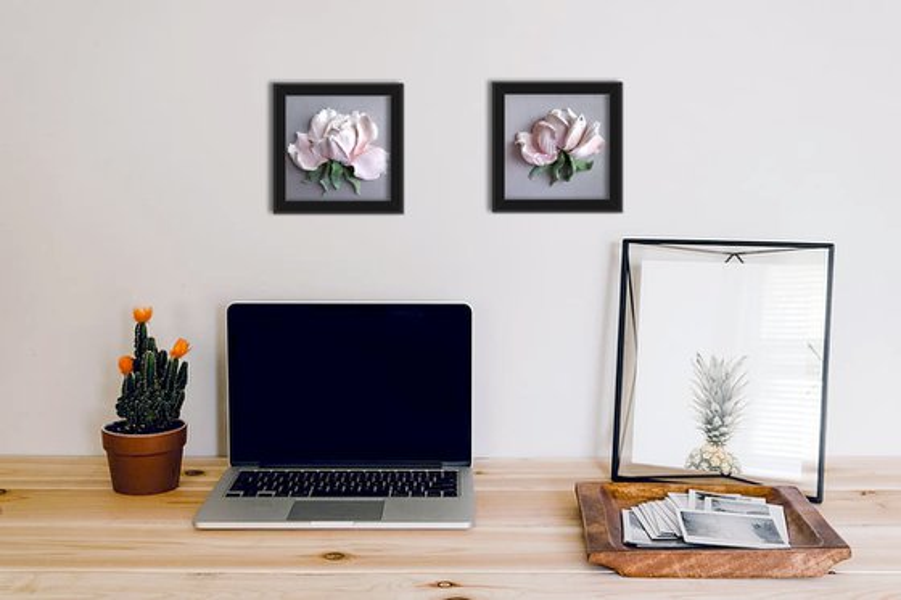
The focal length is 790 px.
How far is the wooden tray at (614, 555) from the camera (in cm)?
105.6
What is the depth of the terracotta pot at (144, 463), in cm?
132.7
